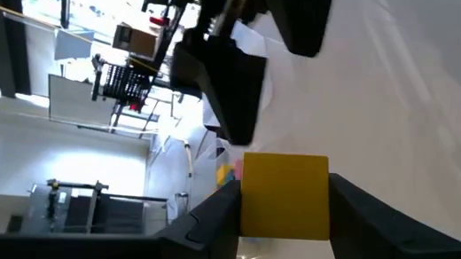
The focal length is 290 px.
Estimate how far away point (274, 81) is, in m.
0.562
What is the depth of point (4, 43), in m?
3.657
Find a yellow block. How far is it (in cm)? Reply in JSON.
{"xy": [285, 186], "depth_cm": 9.4}
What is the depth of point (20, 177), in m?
3.889
